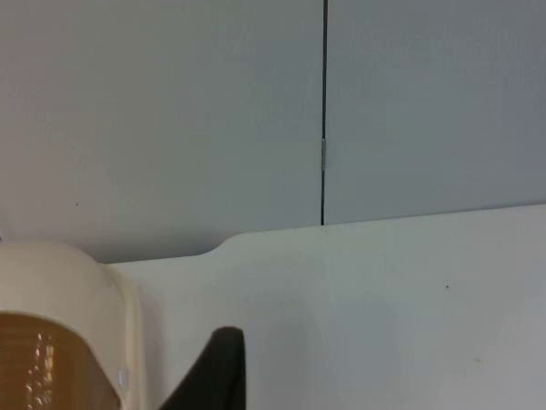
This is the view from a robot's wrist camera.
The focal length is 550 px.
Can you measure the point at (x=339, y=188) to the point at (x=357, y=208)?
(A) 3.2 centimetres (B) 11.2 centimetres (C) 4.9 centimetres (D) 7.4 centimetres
A
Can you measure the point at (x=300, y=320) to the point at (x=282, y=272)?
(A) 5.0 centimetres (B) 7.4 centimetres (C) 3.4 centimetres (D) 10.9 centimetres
A
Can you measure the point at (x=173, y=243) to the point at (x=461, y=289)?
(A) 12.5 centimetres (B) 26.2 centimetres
B
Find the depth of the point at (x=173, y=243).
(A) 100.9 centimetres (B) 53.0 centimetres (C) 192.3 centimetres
B
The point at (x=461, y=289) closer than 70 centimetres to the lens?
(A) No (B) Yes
B
